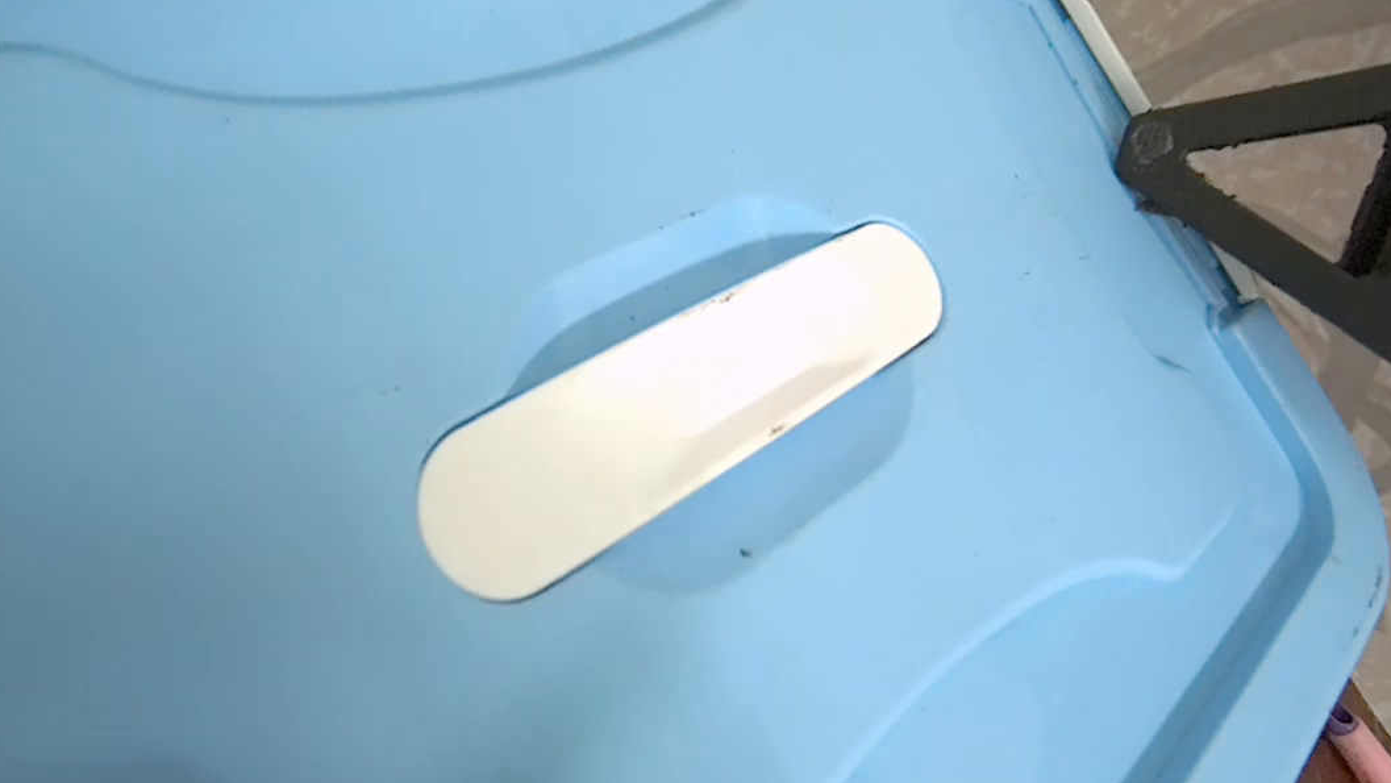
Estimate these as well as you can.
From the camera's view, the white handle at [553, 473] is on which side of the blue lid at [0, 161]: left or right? right
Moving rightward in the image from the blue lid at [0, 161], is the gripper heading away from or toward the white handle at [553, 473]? toward
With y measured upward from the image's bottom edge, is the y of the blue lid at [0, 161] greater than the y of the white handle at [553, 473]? yes
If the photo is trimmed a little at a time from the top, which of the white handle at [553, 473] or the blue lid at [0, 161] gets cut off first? the blue lid
